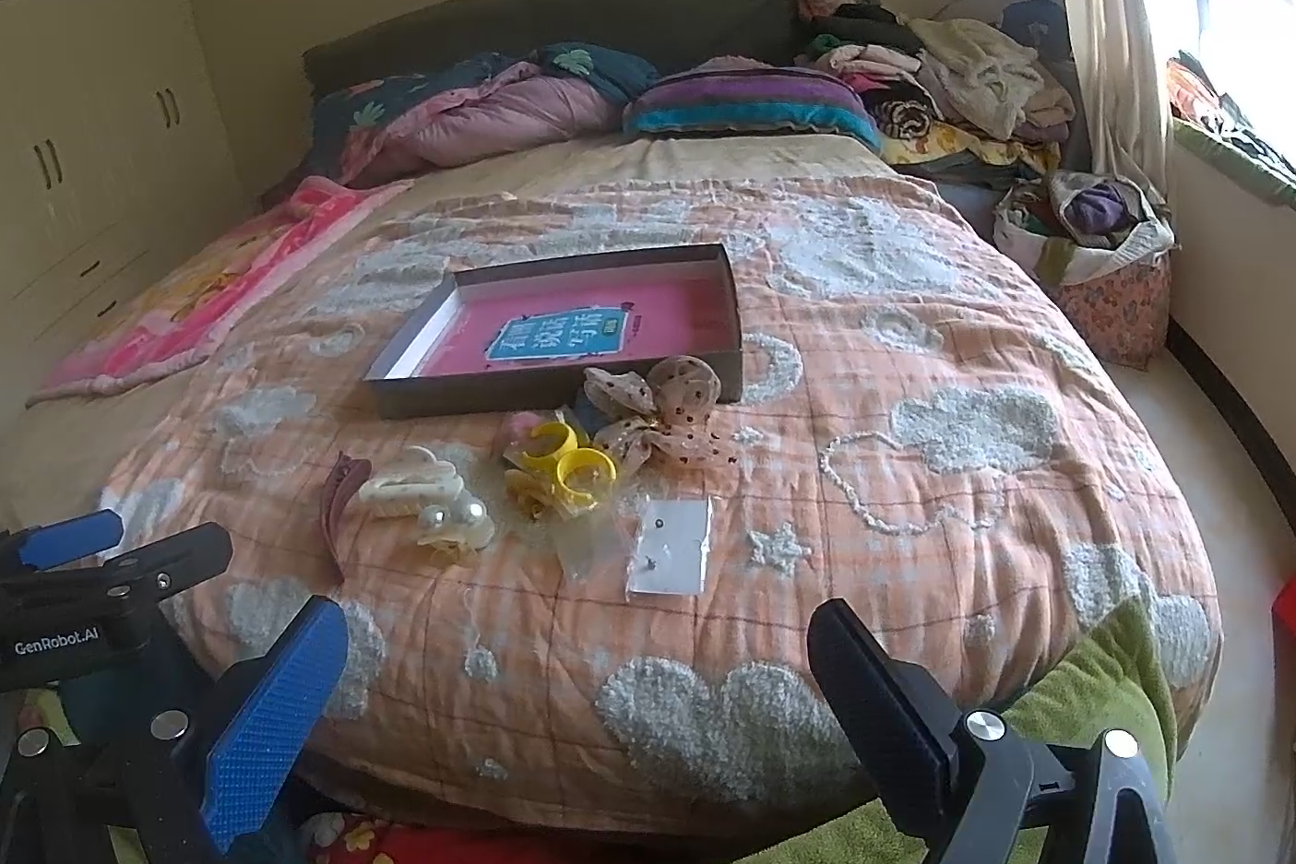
Q1. 0.68 inches of clearance, enough for the white card? (Y/N)
A1. N.

Q2. Quick one: the white card or the pink blanket at pixel (x=272, y=248), which is farther out from the camera?
A2. pink blanket

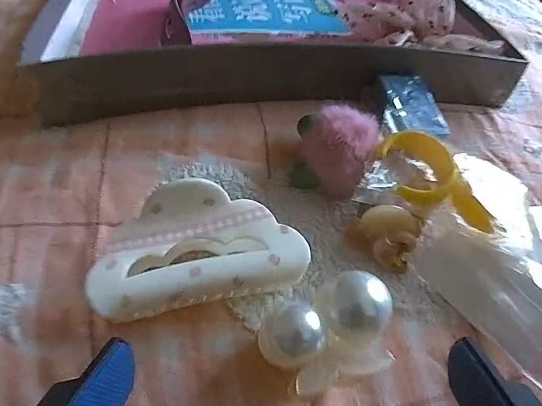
Q3. 3 inches of clearance, enough for the pink pompom? (Y/N)
A3. Y.

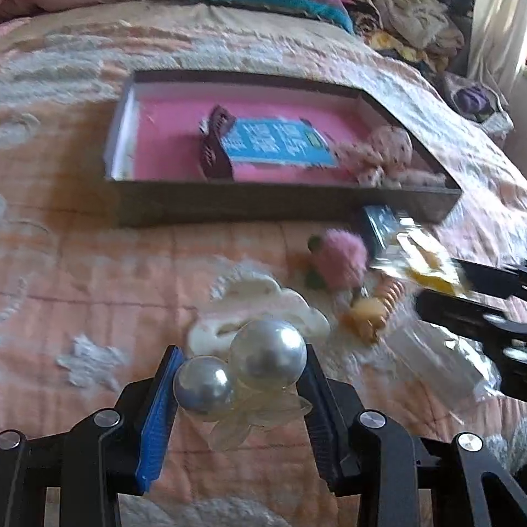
Q4. 0.65 inches of clearance, enough for the pink pom-pom at pixel (x=340, y=258)? (Y/N)
A4. N.

